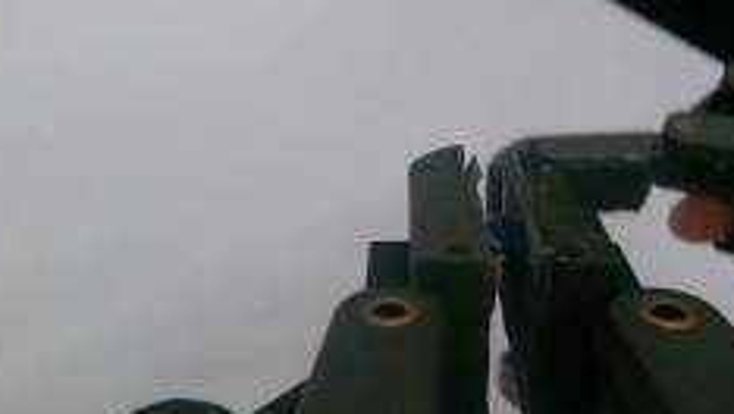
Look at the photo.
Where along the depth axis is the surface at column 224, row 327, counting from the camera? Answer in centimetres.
Close to 25.3 centimetres.
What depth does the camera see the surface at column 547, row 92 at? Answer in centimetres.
Its depth is about 39.7 centimetres.
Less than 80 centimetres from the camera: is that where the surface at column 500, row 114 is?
Yes.
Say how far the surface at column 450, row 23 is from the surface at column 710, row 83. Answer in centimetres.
Straight line: 18.0 centimetres.
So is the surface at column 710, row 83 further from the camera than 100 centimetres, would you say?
No.
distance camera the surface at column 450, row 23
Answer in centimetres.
It's about 42.9 centimetres away.
